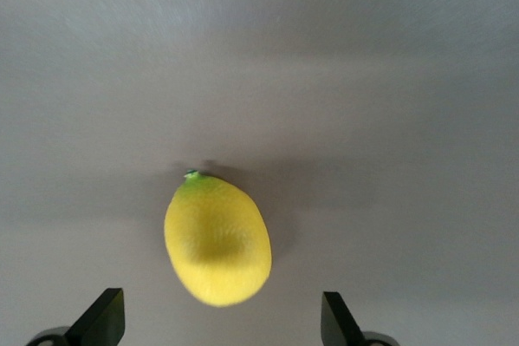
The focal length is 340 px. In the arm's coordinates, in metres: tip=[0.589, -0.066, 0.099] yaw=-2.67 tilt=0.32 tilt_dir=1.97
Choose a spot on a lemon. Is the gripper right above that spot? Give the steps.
Lemon: at (218, 241)
Where the gripper would land: (228, 261)
Error right in the picture ≈ -0.006 m
Error up in the picture ≈ 0.011 m
Picture right, in the arm's axes = (cos(yaw), sin(yaw)) = (cos(-2.67), sin(-2.67)) = (-0.891, -0.454)
Picture up, in the arm's axes = (-sin(yaw), cos(yaw)) = (0.454, -0.891)
Move = error right * picture right + error up * picture up = -0.006 * (-0.891, -0.454) + 0.011 * (0.454, -0.891) = (0.010, -0.007) m
Target = tip + move = (0.589, -0.066) + (0.010, -0.007) = (0.599, -0.073) m
Length of the move = sqrt(0.010^2 + (-0.007)^2) = 0.012 m
Lined up (within 0.02 m)? 0.012 < 0.02, so yes
